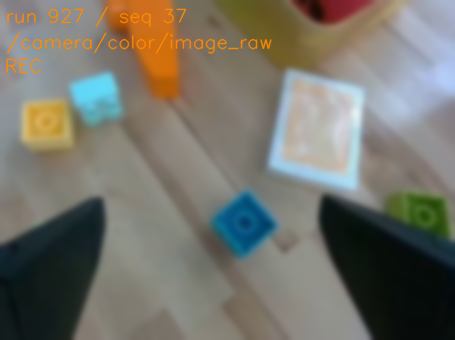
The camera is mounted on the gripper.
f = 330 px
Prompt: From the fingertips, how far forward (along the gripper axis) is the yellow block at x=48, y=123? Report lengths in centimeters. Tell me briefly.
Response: Estimated 13.7 cm.

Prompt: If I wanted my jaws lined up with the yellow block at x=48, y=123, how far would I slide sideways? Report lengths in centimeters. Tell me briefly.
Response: Just about 11.5 cm to the left.

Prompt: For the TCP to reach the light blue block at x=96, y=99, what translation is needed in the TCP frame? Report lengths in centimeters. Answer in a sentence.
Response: That's 7.7 cm to the left, 1.4 cm up and 13.6 cm forward.

